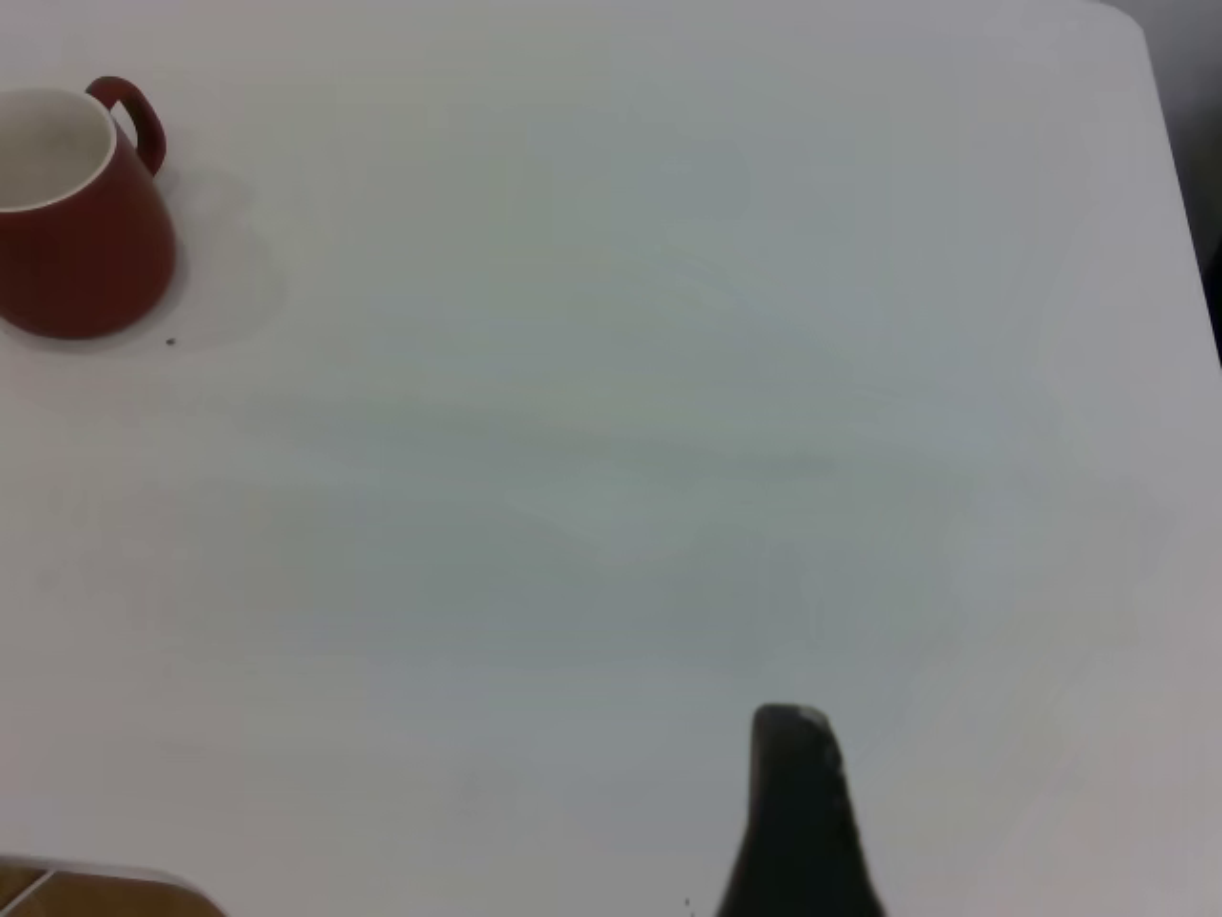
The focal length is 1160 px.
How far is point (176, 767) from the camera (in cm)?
46.4
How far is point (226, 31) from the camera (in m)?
0.673
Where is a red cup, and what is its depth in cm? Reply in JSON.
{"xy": [86, 230], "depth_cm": 50.1}
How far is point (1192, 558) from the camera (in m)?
0.523
